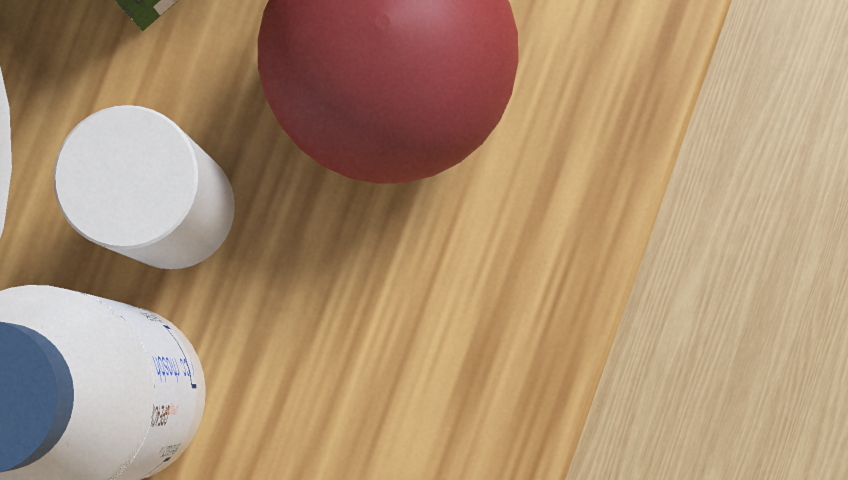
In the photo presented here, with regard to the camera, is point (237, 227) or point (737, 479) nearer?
point (237, 227)

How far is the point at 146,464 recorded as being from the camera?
36.1cm

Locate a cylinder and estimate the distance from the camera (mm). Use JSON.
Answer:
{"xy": [143, 188], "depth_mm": 352}

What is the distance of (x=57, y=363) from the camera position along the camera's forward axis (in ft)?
0.968

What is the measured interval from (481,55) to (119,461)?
0.127 meters

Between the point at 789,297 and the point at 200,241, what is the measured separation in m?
0.910

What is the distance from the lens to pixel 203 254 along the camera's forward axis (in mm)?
403

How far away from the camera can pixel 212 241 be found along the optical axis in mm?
398

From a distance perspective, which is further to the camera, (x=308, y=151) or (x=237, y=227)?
(x=237, y=227)

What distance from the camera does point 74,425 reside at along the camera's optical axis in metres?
0.306

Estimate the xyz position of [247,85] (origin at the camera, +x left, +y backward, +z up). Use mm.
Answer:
(49, -416, 43)

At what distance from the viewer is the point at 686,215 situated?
4.031ft

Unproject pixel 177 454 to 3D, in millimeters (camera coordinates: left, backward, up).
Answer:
(66, -400, -57)

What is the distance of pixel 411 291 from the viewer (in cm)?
41.0

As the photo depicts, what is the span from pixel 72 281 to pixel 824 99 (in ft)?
3.077

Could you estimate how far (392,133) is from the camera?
1.174ft

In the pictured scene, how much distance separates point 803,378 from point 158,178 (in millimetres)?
948

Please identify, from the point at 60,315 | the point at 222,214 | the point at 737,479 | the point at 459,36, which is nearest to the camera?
the point at 60,315
